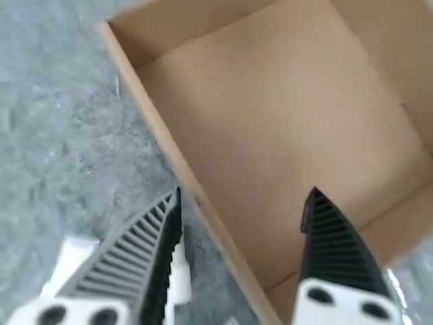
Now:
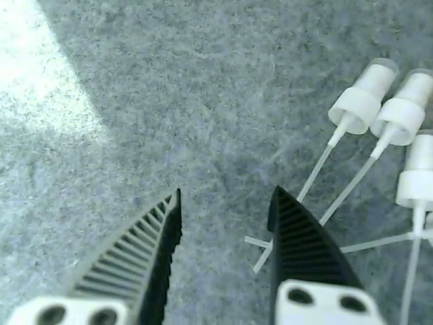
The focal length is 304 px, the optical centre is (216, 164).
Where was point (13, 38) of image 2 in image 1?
out of view
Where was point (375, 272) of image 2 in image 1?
out of view
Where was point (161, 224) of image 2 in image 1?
on the gripper
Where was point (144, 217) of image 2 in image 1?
on the gripper
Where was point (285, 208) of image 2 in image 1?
on the gripper
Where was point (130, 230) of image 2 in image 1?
on the gripper
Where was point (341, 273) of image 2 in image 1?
on the gripper
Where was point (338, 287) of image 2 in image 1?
on the gripper
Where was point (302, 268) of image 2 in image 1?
on the gripper
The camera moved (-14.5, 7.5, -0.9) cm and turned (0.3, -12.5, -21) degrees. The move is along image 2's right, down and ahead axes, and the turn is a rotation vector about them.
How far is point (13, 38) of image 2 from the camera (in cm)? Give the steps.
Same point in image 1: out of view, so can't triangulate
Depth ≈ 19.6 cm
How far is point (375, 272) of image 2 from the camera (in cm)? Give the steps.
Same point in image 1: out of view, so can't triangulate
Depth ≈ 16.7 cm
